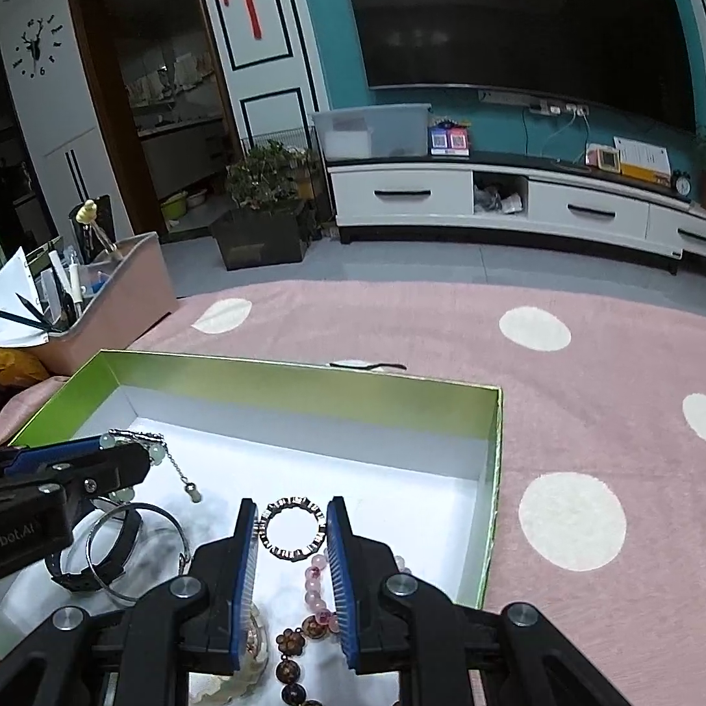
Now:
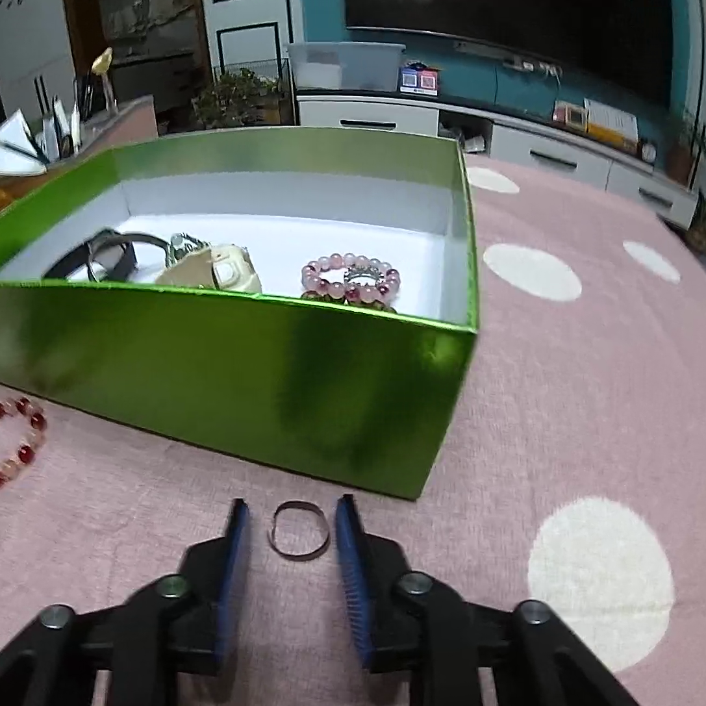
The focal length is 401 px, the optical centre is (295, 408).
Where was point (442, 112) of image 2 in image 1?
[476, 173]
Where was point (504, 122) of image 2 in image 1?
[539, 177]
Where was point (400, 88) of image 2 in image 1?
[431, 150]
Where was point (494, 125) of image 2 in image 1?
[529, 181]
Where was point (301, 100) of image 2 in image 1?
[333, 173]
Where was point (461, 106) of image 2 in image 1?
[494, 165]
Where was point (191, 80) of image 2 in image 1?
[224, 146]
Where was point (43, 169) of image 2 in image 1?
[45, 336]
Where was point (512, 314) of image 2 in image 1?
hidden
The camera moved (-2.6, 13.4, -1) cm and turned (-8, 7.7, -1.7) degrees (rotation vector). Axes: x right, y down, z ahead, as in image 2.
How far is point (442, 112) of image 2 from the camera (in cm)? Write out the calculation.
Match in image 1: (476, 173)
Lens distortion: too large to triangulate
Depth by eye ≈ 129.3 cm
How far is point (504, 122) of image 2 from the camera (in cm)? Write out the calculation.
Match in image 1: (539, 177)
Lens distortion: too large to triangulate
Depth by eye ≈ 118.8 cm
